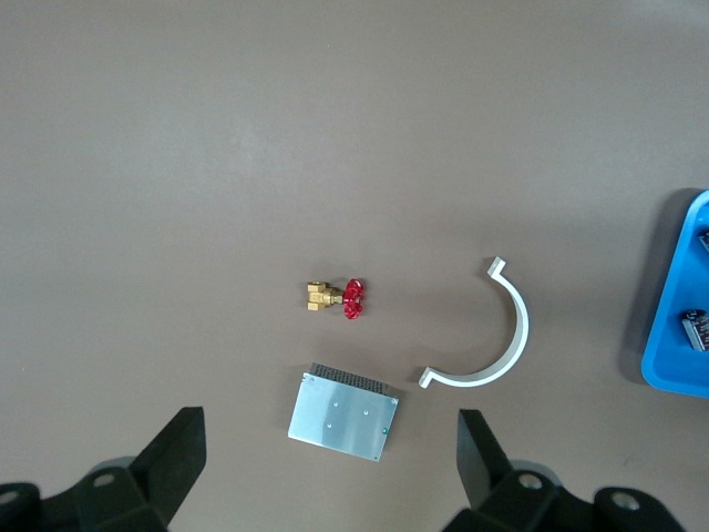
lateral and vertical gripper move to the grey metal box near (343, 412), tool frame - 1cm to the left, then 16cm down
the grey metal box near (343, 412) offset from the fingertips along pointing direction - 39cm
